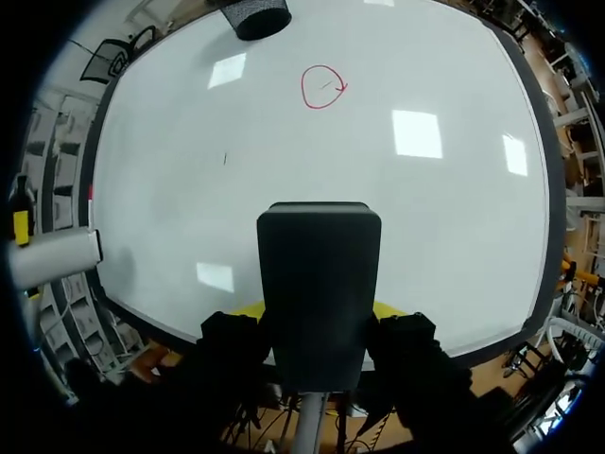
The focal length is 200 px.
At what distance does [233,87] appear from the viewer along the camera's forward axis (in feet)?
0.584

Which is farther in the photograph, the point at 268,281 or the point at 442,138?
the point at 442,138

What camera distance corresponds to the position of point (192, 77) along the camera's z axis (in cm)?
18.3

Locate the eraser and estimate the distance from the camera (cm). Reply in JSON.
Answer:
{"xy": [320, 274], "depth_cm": 7.8}

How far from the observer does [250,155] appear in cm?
18.3

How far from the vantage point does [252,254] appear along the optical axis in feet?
0.628

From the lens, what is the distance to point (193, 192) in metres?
0.194

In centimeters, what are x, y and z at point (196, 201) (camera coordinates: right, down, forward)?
(-13.3, -2.8, 19.5)

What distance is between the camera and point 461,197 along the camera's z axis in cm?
16.1

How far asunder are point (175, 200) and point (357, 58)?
10.66 inches

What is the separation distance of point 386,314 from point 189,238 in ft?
0.708

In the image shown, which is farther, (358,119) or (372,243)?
(358,119)

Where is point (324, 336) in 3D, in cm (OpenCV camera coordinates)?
(0.5, 5.1, 8.4)

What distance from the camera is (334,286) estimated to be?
79mm

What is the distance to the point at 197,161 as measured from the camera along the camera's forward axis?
19.1 centimetres

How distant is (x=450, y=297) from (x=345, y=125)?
0.691 feet

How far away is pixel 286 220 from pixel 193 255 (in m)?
0.187

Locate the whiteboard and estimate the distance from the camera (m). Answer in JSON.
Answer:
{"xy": [454, 218], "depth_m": 0.164}
